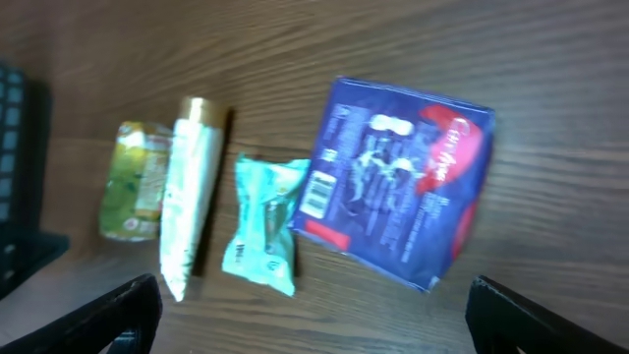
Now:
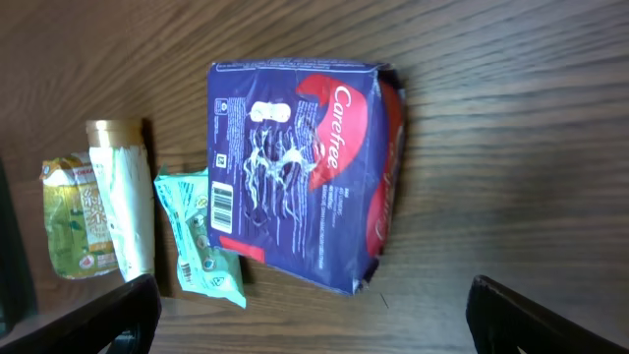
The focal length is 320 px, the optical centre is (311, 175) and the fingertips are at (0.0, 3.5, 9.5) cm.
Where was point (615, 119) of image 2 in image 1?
out of view
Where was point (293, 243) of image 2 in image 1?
[383, 236]
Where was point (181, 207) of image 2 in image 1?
[258, 191]
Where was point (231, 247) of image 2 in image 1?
[315, 231]
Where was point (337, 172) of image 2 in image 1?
[442, 184]
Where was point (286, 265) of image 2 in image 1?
[369, 254]
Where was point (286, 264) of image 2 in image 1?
[369, 253]
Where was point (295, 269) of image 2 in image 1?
[376, 260]
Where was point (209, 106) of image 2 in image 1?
[328, 109]
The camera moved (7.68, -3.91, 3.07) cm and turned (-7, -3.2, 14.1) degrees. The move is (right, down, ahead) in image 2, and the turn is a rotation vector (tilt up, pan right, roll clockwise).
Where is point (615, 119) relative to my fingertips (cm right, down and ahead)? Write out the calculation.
In image 1: out of view, so can't triangulate
Depth ≈ 15.4 cm
Right of the camera ≈ 14.8 cm
Down from the camera ≈ -2.7 cm
Offset = (right, down, depth) - fingertips = (14.8, -2.7, 15.4) - (0.0, 3.5, 9.5) = (14.8, -6.2, 5.9) cm
If I closed now, would that point be between the fingertips? no
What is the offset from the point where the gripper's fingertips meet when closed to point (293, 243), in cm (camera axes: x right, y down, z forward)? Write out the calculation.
In image 1: (383, 236)
Lens distortion: small
Without the rotation = (383, 236) rotated by (7, 3.2, -14.1) degrees = (409, 176)
Disparity in x = 409 - 293 = 116 px
Pixels from centre = 409 - 311 = 98 px
Depth = (focal length · move right - pixels from centre · move ahead) / disparity = (320 · 7.68 - 98 · 3.07) / 116 = (2457.6 - 300.86) / 116 = 2156.74 / 116 = 18.6 cm
Right of the camera = (x - centre x) · depth / focal length = (293 - 311) · 18.6 / 320 = -1.0 cm
Down from the camera = (y - centre y) · depth / focal length = (243 - 175) · 18.6 / 320 = 4.0 cm
Offset = (right, down, depth) - fingertips = (-1.0, 4.0, 18.6) - (0.0, 3.5, 9.5) = (-1.0, 0.5, 9.1) cm
If I closed now, would that point be between the fingertips? no
